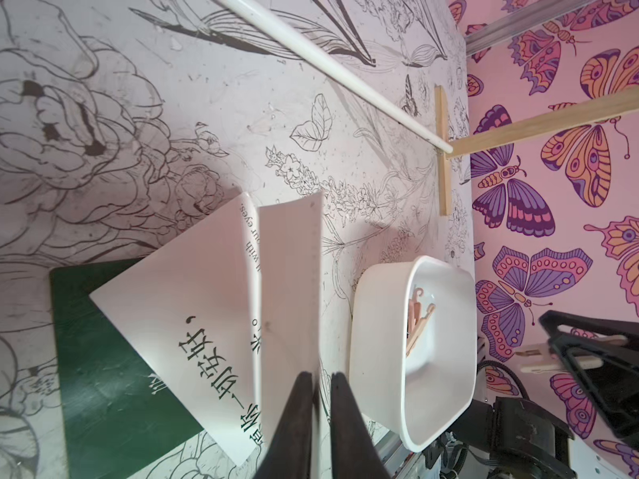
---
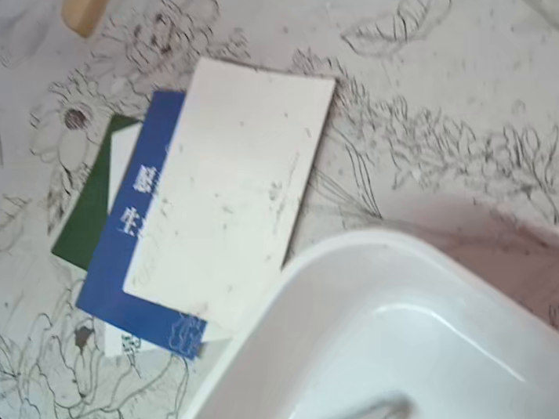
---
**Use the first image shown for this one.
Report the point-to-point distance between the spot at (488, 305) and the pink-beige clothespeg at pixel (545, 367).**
50.8 centimeters

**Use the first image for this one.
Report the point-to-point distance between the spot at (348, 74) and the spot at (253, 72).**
9.8 centimeters

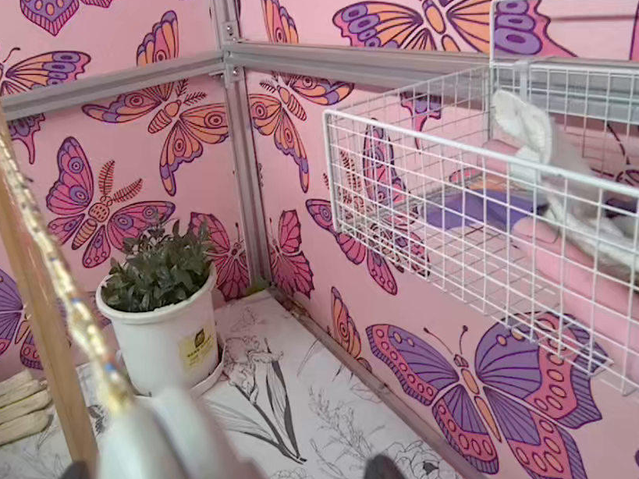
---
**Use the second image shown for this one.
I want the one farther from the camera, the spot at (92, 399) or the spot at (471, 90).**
the spot at (92, 399)

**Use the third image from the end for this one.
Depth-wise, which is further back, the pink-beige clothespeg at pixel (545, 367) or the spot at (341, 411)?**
the pink-beige clothespeg at pixel (545, 367)

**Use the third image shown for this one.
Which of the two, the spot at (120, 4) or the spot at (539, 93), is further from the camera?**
the spot at (120, 4)

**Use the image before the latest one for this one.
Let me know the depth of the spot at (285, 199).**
30.0 centimeters

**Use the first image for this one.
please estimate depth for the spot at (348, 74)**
25.5 centimeters

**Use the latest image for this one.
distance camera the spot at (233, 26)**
80.7 centimeters

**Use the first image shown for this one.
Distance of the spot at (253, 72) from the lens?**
20.2 centimeters

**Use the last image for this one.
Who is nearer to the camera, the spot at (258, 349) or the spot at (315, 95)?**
the spot at (315, 95)

